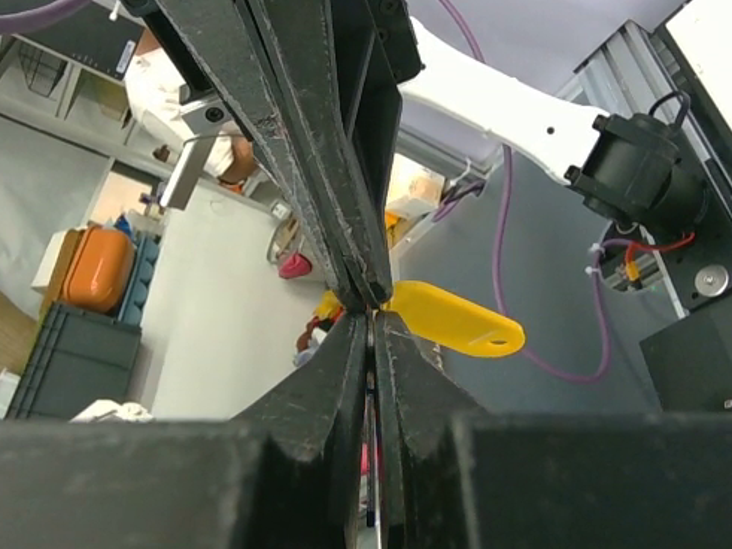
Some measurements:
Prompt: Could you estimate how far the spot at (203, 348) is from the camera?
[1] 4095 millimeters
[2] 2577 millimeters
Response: 2

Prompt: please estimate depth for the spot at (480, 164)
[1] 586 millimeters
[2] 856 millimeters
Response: 2

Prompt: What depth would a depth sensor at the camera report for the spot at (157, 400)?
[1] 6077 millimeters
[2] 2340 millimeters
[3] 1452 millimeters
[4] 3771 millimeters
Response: 2

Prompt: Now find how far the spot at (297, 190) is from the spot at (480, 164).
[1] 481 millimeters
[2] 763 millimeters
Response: 2

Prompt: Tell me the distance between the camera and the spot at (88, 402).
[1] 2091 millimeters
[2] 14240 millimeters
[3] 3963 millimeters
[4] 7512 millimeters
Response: 1

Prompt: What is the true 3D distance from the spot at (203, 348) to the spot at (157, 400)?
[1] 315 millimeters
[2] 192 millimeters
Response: 1

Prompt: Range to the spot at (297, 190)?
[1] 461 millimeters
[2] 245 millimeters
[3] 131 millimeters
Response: 3

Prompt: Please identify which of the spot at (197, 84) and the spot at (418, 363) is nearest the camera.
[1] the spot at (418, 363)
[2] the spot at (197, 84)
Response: 1

